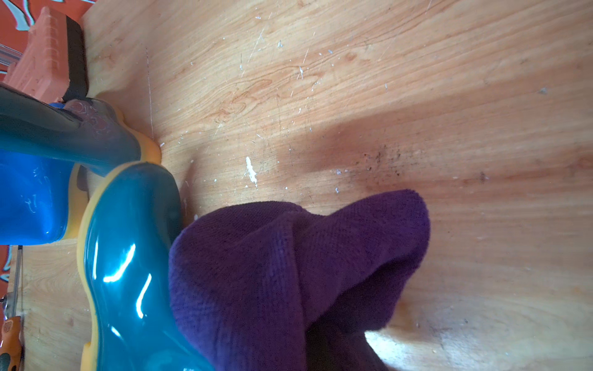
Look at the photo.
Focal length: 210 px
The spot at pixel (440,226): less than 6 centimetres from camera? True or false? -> False.
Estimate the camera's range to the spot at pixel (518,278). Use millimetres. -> Estimated at 123 millimetres.
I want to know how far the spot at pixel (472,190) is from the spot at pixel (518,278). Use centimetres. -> Estimated: 5.2 centimetres.
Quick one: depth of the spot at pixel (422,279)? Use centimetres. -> Its depth is about 14.3 centimetres.
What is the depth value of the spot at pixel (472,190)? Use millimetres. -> Approximately 136 millimetres.
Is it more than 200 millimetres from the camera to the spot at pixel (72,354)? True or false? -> True.
